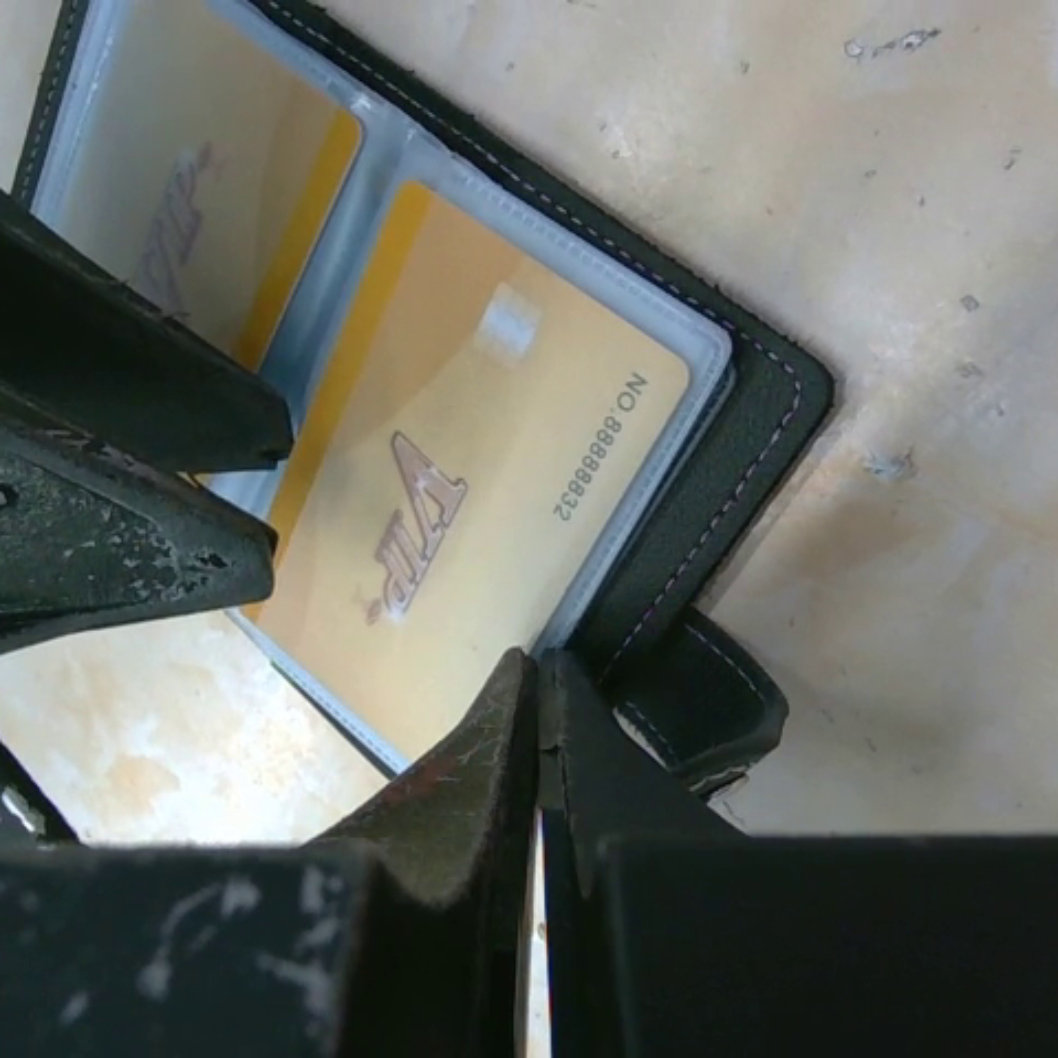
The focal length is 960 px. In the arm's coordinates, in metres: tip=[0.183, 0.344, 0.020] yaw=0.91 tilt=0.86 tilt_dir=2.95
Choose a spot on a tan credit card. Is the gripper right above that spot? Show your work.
Tan credit card: at (497, 397)
Going straight down, the gripper lands at: (568, 655)
Gap right in the image ≈ -0.008 m
Gap up in the image ≈ 0.041 m
Image right, in the arm's axes = (cos(yaw), sin(yaw)) = (cos(0.91), sin(0.91)) = (0.614, 0.790)
Image up, in the arm's axes = (-sin(yaw), cos(yaw)) = (-0.790, 0.614)
Move = gap right · image right + gap up · image up = -0.008 · (0.614, 0.790) + 0.041 · (-0.790, 0.614) = (-0.037, 0.019) m
Goal = tip + move = (0.183, 0.344) + (-0.037, 0.019) = (0.146, 0.363) m
Length of the move = √((-0.037)² + 0.019²) = 0.042 m
Lined up (within 0.02 m)? 0.042 ≥ 0.02, so no
